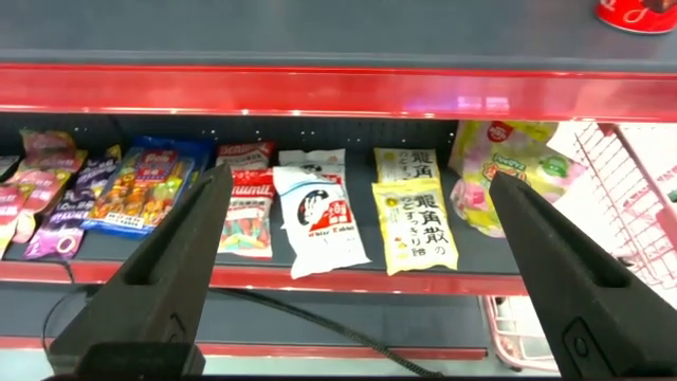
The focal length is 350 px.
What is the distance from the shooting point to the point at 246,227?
22.01 inches

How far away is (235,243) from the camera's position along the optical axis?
54.6 centimetres

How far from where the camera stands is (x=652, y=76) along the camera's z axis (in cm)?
24.7

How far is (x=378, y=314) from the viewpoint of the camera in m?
0.814

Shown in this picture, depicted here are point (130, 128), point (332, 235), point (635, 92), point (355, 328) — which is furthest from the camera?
point (355, 328)

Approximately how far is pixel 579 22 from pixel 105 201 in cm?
67.0

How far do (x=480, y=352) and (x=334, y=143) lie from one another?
1.833 ft

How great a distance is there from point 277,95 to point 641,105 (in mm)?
269

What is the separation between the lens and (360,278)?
53.5 cm

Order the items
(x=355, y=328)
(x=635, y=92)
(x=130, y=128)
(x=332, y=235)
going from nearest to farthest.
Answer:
(x=635, y=92), (x=332, y=235), (x=130, y=128), (x=355, y=328)

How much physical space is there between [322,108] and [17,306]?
3.425ft

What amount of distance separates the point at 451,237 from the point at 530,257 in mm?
470

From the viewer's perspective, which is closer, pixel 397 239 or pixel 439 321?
pixel 397 239

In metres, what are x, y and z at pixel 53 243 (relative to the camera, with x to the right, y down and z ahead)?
(-0.462, 0.075, 0.564)

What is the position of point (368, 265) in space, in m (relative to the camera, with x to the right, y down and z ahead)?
(0.047, 0.105, 0.541)

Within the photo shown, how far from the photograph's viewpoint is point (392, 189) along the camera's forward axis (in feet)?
1.991

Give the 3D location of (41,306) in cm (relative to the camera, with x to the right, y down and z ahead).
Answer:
(-73.6, 27.0, 86.5)

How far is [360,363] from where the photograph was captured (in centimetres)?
81.6

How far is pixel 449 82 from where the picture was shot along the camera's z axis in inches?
9.90

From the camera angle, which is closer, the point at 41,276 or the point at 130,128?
the point at 41,276

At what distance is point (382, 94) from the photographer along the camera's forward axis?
0.257 meters

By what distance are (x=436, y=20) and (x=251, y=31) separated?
0.147 m

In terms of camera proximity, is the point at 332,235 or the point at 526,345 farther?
the point at 526,345
